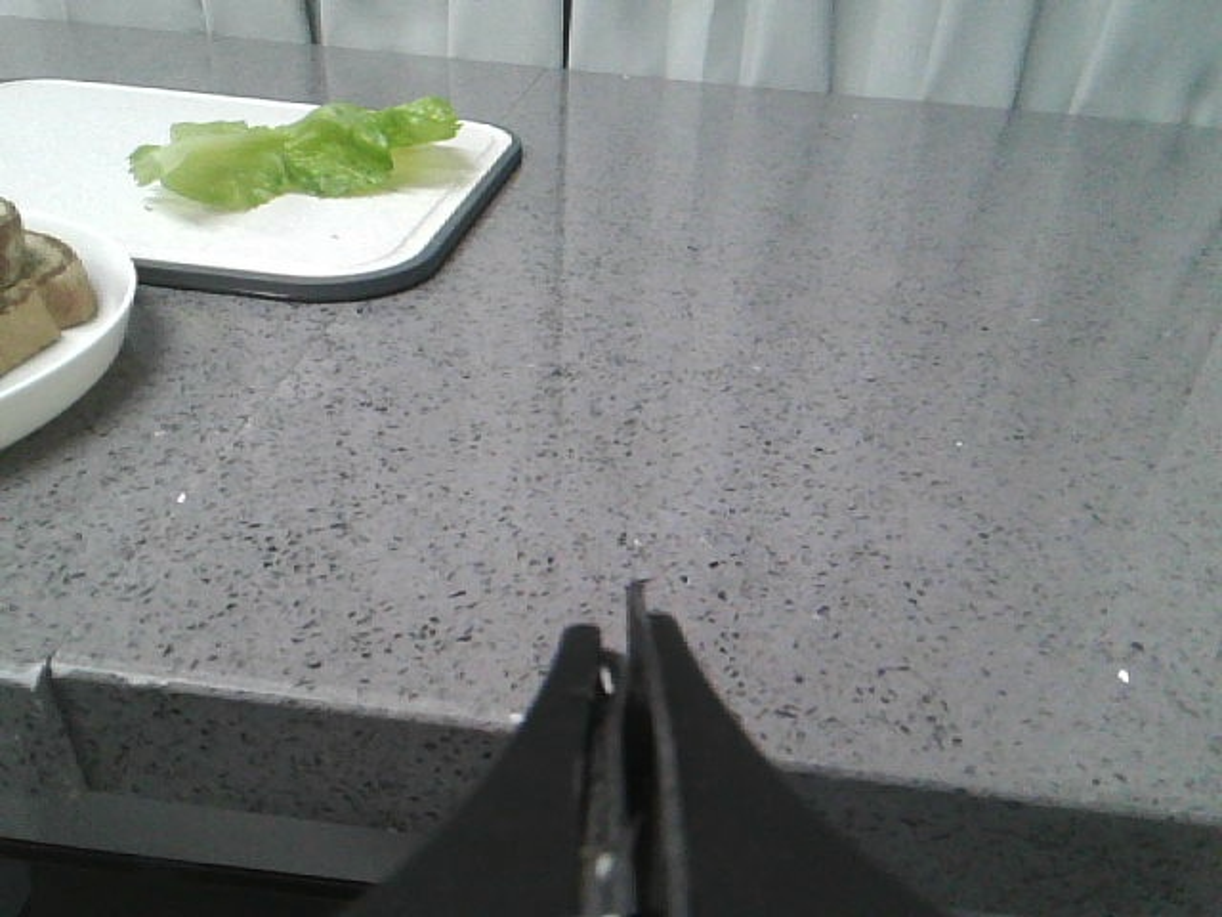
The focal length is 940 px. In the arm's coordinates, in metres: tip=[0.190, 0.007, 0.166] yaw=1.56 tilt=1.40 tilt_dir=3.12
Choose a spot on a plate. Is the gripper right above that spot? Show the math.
Plate: at (58, 363)
Going straight down, the gripper lands: below the image
Offset right in the image ≈ -0.148 m
Offset up in the image ≈ 0.141 m
Image right, in the arm's axes = (cos(yaw), sin(yaw)) = (cos(1.56), sin(1.56)) = (0.011, 1.000)
Image up, in the arm's axes = (-sin(yaw), cos(yaw)) = (-1.000, 0.011)
Move = offset right · image right + offset up · image up = -0.148 · (0.011, 1.000) + 0.141 · (-1.000, 0.011) = (-0.143, -0.146) m
Goal = tip + move = (0.190, 0.007) + (-0.143, -0.146) = (0.047, -0.139) m
Length of the move = √((-0.143)² + (-0.146)²) = 0.204 m
Lined up (within 0.02 m)? 0.204 ≥ 0.02, so no
